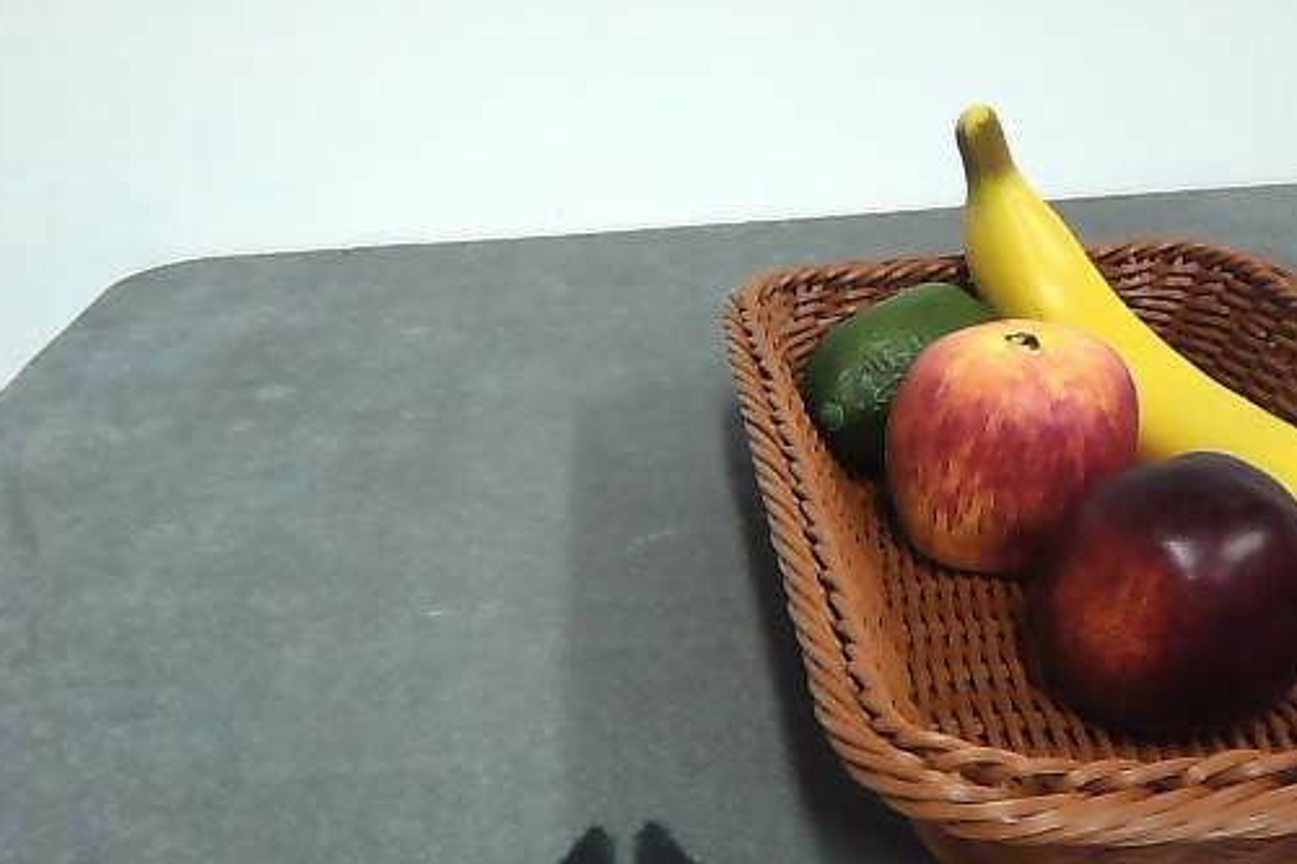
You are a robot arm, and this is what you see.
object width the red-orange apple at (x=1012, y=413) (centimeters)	6.7
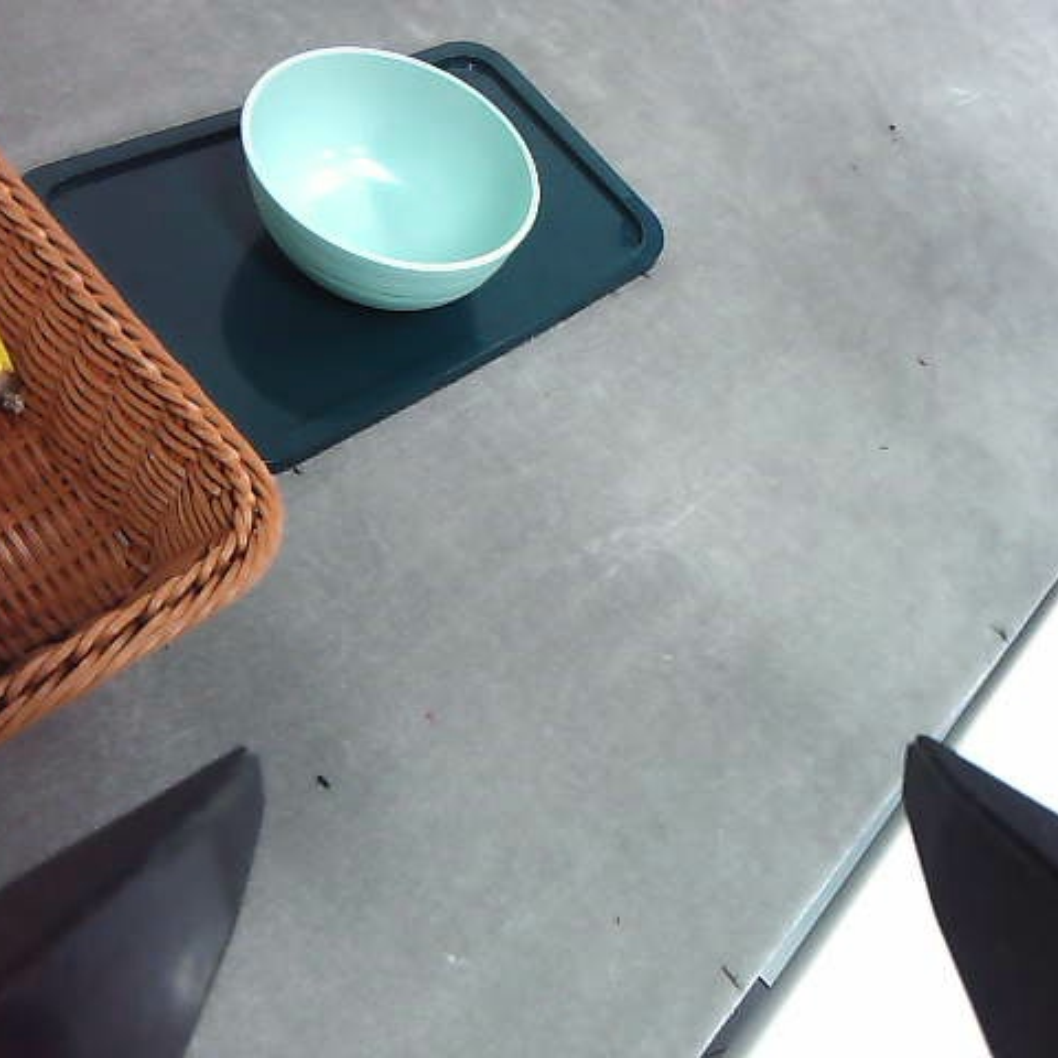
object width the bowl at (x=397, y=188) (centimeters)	12.0
